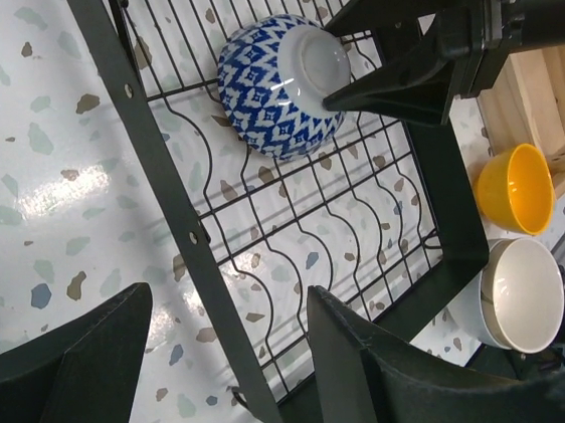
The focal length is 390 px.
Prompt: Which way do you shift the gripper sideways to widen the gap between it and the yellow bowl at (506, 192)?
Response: left

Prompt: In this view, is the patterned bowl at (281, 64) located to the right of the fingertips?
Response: yes

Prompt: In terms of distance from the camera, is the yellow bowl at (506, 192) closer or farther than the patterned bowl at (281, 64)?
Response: farther

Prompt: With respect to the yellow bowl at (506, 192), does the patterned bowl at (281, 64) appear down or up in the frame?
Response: up

